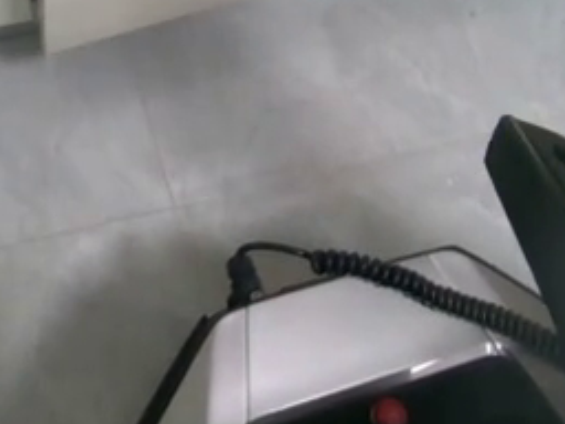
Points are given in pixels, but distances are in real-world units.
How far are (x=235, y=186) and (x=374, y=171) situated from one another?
0.185 meters

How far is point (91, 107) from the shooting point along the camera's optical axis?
866 mm

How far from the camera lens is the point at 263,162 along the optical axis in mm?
913

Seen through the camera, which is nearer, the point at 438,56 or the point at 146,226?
the point at 146,226

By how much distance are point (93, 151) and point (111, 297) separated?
0.180m

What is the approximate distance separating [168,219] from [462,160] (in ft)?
1.320

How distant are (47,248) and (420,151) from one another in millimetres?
496

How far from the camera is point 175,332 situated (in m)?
0.814

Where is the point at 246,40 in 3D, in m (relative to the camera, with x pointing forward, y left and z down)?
(0.956, 0.051, -0.228)

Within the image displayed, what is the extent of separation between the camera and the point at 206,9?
85.9 centimetres

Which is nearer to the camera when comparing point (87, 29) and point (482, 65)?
point (87, 29)

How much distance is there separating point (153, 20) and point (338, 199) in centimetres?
31.8

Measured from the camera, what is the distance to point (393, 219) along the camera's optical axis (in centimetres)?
93.6

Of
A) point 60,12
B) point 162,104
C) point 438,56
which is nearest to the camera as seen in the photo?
point 60,12

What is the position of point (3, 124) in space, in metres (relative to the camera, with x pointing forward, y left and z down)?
(0.827, 0.337, -0.105)

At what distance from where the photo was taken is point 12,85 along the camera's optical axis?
0.842m

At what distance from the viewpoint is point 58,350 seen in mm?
768

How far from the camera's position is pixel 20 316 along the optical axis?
768mm

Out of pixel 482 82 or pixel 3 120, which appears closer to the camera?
pixel 3 120

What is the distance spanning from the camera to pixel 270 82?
95.0cm

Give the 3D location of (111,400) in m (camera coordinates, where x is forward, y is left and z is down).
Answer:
(0.768, 0.186, 0.204)

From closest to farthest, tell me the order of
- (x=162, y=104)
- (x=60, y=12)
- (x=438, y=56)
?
(x=60, y=12) < (x=162, y=104) < (x=438, y=56)

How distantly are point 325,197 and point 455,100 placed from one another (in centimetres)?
24.6
